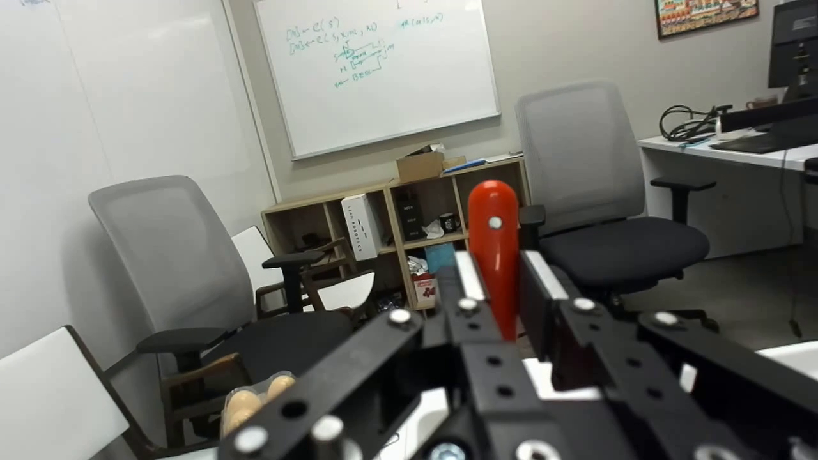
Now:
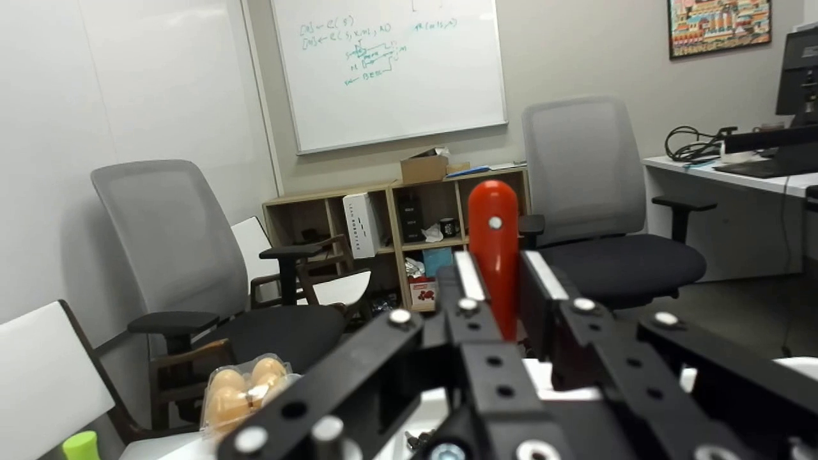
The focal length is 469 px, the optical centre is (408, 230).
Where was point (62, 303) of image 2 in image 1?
[69, 329]
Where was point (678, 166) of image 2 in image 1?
[674, 146]
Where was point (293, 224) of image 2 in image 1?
[293, 230]
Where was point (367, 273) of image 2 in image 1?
[370, 275]
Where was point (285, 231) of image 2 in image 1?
[285, 238]
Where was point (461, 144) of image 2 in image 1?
[455, 138]
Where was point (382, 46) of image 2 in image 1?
[370, 45]
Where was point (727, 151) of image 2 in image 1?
[723, 129]
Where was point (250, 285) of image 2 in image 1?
[255, 295]
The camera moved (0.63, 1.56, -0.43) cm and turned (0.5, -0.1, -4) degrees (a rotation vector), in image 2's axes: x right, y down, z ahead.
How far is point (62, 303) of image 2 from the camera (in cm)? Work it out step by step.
In image 1: (69, 329)
Lens distortion: small
With the camera's turn undone = (69, 329) rotated by (-0.5, 0.1, 4) degrees = (63, 309)
Shift in y = 309 - 303 = 6 px, too small to triangulate
Depth by eye ≈ 121.9 cm
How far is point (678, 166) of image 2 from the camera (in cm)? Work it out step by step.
In image 1: (674, 146)
Lens distortion: small
With the camera's turn undone = (674, 146) rotated by (-0.5, 0.1, 4) degrees = (680, 169)
Shift in y = 169 - 166 = 3 px, too small to triangulate
Depth by eye ≈ 227.0 cm
